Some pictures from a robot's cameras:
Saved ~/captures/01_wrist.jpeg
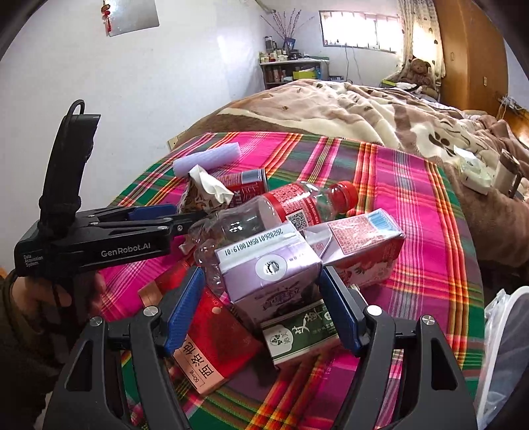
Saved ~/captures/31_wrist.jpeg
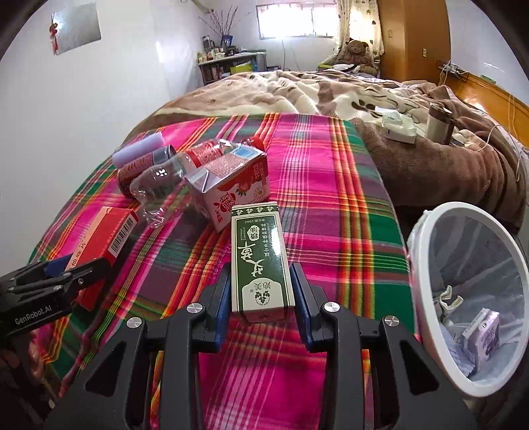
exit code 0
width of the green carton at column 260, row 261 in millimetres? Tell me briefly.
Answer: 29mm or so.
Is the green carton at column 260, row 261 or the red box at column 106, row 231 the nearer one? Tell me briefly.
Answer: Looks like the green carton.
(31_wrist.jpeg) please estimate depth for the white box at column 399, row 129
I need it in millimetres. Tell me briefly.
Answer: It's 402mm away.
